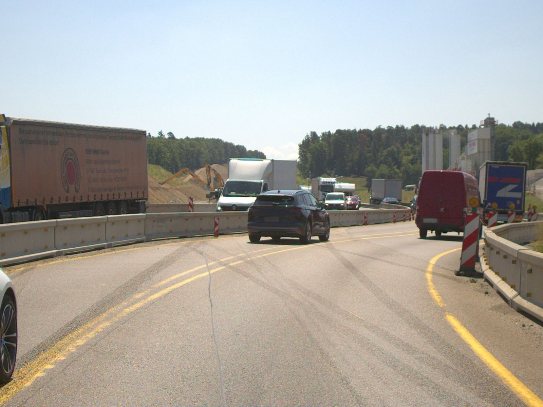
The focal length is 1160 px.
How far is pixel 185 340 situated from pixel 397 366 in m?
2.40

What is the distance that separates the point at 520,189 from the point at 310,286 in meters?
56.4

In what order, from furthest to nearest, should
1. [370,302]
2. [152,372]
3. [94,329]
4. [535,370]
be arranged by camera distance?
[370,302]
[94,329]
[535,370]
[152,372]

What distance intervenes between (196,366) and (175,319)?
139 inches

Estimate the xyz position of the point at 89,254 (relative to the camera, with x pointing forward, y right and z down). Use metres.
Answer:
(26.67, -4.18, 1.18)

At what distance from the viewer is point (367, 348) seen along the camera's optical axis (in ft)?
38.1

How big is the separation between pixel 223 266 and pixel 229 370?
1351 cm

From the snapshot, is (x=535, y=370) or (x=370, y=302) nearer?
(x=535, y=370)

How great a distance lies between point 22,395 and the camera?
342 inches

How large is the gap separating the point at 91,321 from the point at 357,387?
5104 millimetres

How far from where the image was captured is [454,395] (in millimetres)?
9032

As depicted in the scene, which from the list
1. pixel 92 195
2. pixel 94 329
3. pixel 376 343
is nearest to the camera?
pixel 376 343

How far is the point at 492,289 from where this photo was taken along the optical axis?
19.3 m

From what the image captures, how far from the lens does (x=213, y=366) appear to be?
400 inches

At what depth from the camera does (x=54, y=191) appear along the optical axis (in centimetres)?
3998

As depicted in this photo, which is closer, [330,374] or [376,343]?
[330,374]

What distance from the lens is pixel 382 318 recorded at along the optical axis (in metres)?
14.2

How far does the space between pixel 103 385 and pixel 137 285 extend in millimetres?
9444

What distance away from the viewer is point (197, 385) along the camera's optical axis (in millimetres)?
9047

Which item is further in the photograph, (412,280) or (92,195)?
(92,195)

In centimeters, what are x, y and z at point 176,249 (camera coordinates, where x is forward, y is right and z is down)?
(2877, -234, 114)

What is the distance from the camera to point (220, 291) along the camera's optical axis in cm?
1739

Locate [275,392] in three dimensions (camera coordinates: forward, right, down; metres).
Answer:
(8.88, 0.03, 1.43)
